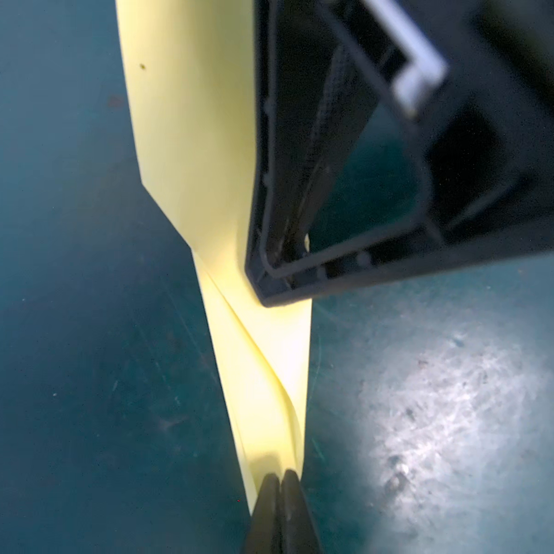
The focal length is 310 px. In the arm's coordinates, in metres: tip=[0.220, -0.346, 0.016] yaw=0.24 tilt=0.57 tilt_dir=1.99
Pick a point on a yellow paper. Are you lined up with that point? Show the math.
Yellow paper: pixel (187, 41)
Where the gripper would land: (280, 454)
Error right in the image ~ -0.033 m
Error up in the image ~ 0.136 m
Image right, in the arm's axes = (cos(yaw), sin(yaw)) = (cos(0.24), sin(0.24)) = (0.971, 0.238)
Image up, in the arm's axes = (-sin(yaw), cos(yaw)) = (-0.238, 0.971)
Move = error right * image right + error up * image up = -0.033 * (0.971, 0.238) + 0.136 * (-0.238, 0.971) = (-0.064, 0.124) m
Goal = tip + move = (0.220, -0.346) + (-0.064, 0.124) = (0.156, -0.222) m
Distance to move = sqrt((-0.064)**2 + 0.124**2) = 0.140 m
Lined up (within 0.02 m)? 0.140 >= 0.02, so no
